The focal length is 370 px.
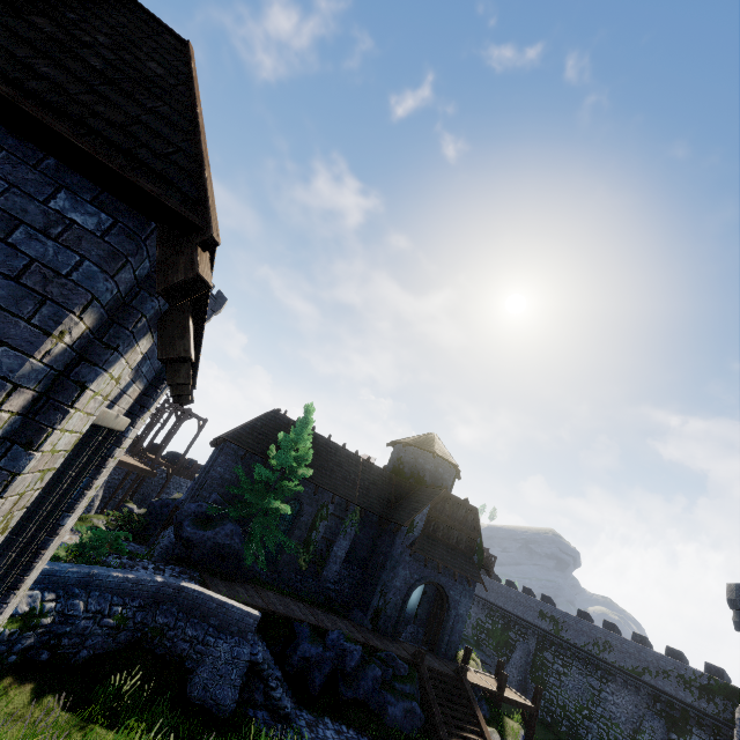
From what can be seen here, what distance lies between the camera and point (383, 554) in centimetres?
2405

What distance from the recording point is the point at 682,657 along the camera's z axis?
33.9 meters

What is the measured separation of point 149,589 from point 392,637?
1501cm

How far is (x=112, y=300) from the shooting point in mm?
2975

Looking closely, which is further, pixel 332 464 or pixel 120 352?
pixel 332 464

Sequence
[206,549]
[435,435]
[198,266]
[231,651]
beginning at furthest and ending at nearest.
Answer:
[435,435]
[206,549]
[231,651]
[198,266]

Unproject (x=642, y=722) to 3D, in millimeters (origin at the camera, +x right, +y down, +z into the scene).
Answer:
(22446, 29023, 30500)

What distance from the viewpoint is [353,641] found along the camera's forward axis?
16.8m

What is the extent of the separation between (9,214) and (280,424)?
23.0 meters

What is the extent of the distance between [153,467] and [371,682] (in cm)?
3142

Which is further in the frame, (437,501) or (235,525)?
(437,501)

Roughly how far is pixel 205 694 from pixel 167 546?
7.80 metres

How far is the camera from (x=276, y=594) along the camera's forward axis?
19.1 metres

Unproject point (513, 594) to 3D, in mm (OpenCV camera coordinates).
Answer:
(17836, 27864, 45844)

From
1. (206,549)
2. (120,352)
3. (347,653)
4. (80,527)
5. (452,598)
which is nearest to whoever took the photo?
(120,352)

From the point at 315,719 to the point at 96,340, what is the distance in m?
17.0

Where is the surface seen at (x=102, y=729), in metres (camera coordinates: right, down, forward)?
(-6.55, 8.79, 9.05)

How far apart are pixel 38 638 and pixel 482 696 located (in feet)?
72.5

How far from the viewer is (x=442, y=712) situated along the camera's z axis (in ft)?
58.3

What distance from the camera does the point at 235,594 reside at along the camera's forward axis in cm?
1608

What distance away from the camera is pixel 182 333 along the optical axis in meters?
3.71

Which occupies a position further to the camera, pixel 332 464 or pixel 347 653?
pixel 332 464

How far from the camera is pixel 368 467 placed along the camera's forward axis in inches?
1069
